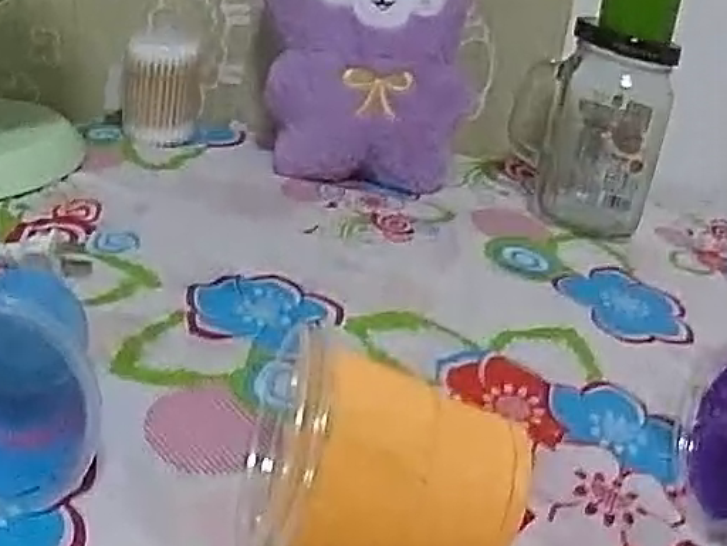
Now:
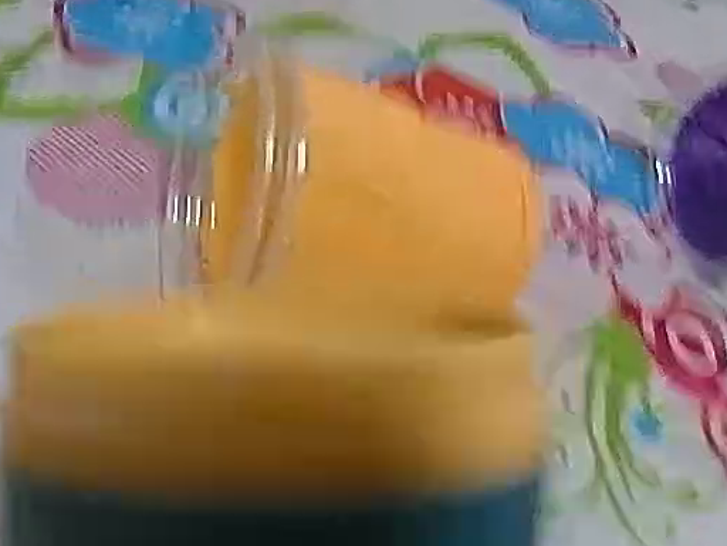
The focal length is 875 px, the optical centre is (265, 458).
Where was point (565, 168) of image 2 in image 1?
[600, 445]
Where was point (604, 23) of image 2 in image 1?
[669, 314]
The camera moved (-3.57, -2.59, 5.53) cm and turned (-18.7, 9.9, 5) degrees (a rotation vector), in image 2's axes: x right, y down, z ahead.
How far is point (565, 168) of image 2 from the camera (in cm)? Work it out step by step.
Same point in image 1: (600, 445)
Lens distortion: too large to triangulate
Depth by eye ≈ 30.1 cm
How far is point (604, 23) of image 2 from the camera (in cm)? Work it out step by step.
Same point in image 1: (669, 314)
Lens distortion: too large to triangulate
Depth by eye ≈ 39.5 cm
